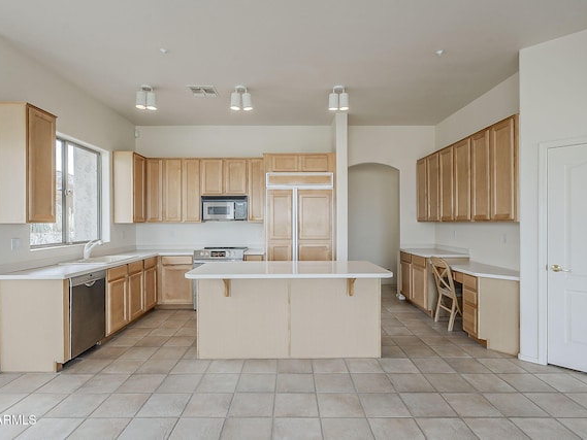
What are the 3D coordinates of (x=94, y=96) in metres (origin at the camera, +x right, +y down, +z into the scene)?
(-2.59, -1.61, 4.34)

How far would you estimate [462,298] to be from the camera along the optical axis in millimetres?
4056

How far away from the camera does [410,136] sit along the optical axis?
19.0ft

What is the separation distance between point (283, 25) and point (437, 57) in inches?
64.3

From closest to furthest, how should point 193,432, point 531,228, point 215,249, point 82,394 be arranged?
point 193,432 < point 82,394 < point 531,228 < point 215,249

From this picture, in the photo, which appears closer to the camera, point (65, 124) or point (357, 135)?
point (65, 124)

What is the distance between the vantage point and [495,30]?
2893mm

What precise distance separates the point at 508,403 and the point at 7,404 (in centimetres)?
369

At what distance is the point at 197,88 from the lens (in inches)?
160

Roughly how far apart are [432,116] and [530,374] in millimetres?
3792

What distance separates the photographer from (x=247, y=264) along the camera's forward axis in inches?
143

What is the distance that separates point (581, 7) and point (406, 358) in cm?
328

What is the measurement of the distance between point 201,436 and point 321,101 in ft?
13.0

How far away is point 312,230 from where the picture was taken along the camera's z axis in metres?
5.00

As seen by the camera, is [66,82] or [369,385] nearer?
[369,385]

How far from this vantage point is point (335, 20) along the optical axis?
8.91 feet

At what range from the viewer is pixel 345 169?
502cm

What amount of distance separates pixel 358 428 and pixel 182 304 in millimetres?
3668

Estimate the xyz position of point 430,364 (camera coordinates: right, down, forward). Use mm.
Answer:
(1292, 1361, 3156)

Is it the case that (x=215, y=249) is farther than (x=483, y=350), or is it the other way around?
(x=215, y=249)

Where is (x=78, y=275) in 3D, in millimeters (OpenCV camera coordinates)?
(-2049, 532, 3184)

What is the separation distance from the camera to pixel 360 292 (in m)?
3.31

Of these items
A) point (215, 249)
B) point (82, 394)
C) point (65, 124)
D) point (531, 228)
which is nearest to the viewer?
point (82, 394)
